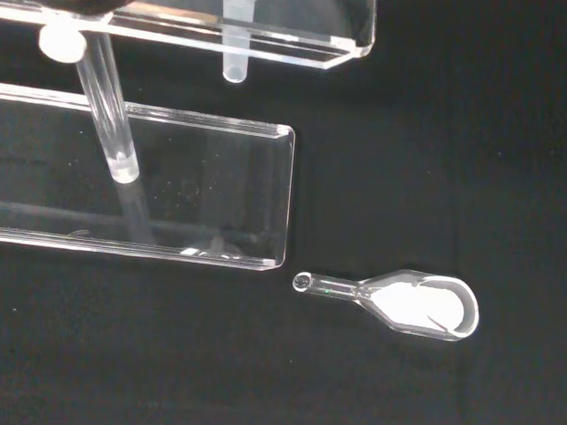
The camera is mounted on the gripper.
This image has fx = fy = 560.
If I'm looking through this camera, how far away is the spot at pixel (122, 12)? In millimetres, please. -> 161 millimetres.
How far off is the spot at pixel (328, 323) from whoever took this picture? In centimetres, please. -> 32.0 centimetres.
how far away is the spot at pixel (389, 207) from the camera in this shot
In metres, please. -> 0.355 metres.
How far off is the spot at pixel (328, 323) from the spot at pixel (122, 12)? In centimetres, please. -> 21.2 centimetres.
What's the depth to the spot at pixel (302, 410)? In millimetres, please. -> 299 millimetres.
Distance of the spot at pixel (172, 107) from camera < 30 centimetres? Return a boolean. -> False
